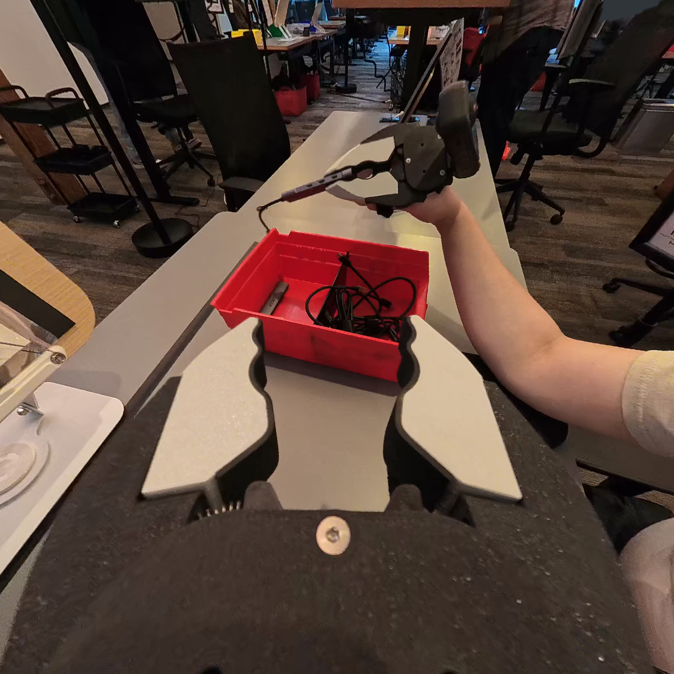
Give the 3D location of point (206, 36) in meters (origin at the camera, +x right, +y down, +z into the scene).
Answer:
(-1.360, -3.145, 2.958)

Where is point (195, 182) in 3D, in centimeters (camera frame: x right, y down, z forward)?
(-126.4, -138.3, 253.0)

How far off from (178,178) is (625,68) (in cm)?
315.3

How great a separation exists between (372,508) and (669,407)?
30.8 centimetres

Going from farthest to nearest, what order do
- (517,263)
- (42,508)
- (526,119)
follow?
(526,119), (517,263), (42,508)

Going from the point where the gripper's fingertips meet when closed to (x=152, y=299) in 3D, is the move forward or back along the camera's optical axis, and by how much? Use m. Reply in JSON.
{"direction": "forward", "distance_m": 0.401}

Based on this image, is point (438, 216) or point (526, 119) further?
point (526, 119)

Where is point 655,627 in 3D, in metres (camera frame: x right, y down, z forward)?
(0.329, 0.300, 0.292)

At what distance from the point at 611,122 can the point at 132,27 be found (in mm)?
3112

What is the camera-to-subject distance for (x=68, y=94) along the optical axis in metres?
3.672

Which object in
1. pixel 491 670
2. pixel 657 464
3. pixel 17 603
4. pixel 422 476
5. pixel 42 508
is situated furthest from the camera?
pixel 657 464

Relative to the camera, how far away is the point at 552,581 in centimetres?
4.8

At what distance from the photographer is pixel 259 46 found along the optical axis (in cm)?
310.3

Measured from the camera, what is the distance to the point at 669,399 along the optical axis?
0.884 feet

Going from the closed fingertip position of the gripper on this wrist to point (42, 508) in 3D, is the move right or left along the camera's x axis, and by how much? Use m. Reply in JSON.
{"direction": "left", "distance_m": 0.328}

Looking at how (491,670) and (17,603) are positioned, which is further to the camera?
(17,603)

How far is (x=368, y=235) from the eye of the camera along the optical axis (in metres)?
0.696

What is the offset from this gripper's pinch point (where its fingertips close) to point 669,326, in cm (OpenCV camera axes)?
(166.9, -4.5, 127.4)

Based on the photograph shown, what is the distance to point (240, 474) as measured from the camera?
0.066 meters

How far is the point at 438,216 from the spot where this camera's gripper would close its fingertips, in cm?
31.6

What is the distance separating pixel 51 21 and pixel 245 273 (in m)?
1.699

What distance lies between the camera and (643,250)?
0.627m

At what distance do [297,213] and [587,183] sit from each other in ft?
9.977

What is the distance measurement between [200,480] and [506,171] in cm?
335.5

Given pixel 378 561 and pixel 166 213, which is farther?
pixel 166 213

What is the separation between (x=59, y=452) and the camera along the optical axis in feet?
1.170

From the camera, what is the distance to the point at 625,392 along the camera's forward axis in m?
0.299
